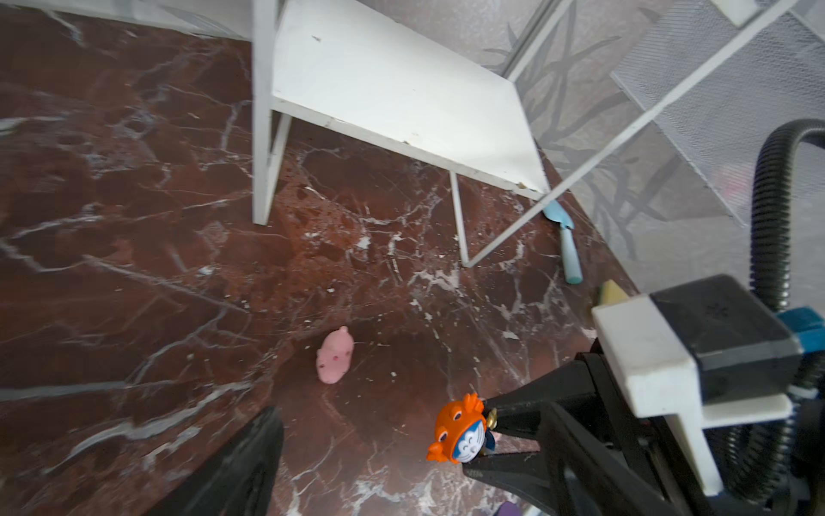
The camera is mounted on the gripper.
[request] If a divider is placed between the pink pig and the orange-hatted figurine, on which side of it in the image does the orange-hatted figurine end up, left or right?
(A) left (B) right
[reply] (B)
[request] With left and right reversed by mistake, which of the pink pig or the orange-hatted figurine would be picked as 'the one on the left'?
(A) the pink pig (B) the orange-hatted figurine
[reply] (B)
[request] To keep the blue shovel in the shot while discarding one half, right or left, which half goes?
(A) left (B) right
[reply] (A)
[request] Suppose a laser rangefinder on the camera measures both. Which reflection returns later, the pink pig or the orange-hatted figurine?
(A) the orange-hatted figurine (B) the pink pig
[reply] (B)
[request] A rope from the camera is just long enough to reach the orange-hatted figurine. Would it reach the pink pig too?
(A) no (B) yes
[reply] (A)
